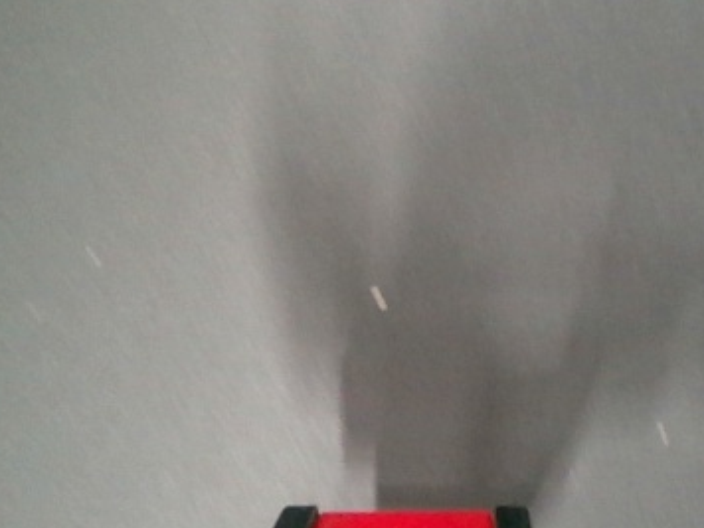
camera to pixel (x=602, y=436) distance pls I'd estimate 6.5 inches.
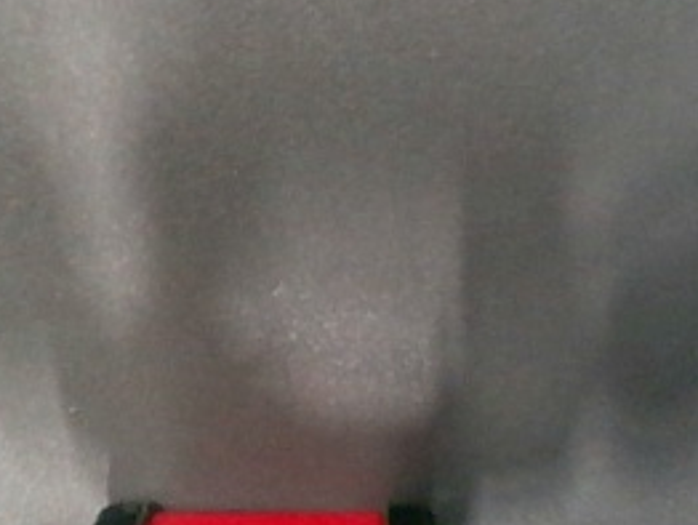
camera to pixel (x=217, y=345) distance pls I'd estimate 5.7 inches.
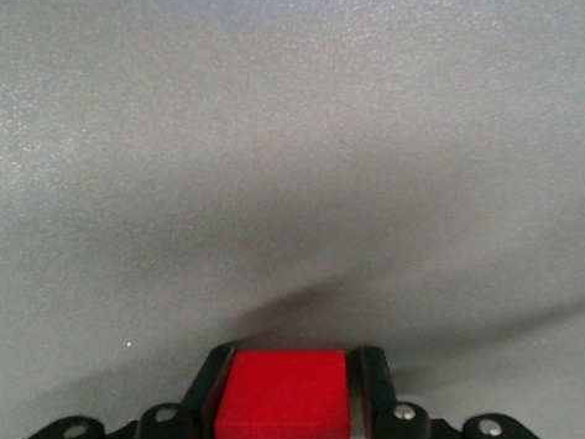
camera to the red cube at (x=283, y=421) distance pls I'd estimate 4.8 inches.
